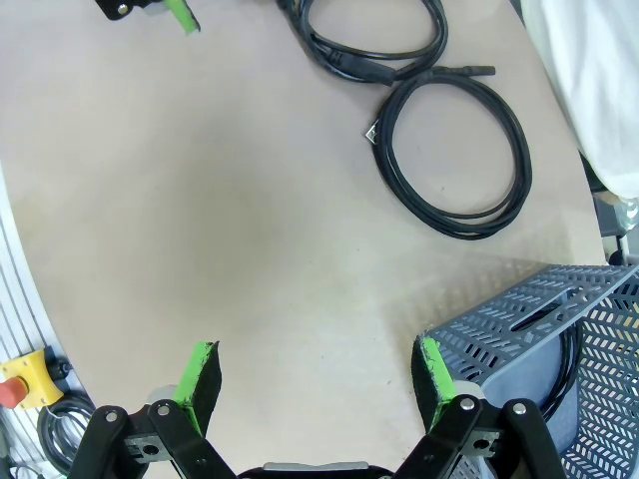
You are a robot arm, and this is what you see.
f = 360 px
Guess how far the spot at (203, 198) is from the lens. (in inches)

The depth is 11.4 inches.

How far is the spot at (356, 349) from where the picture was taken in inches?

12.4 inches.

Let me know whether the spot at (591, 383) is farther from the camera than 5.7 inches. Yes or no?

Yes.

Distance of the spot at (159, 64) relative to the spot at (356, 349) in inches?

Around 12.5 inches.

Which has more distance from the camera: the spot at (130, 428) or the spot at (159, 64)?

Looks like the spot at (159, 64).

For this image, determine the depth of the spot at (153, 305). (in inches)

Maybe 11.3 inches.

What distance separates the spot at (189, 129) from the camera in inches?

It's roughly 11.1 inches from the lens.

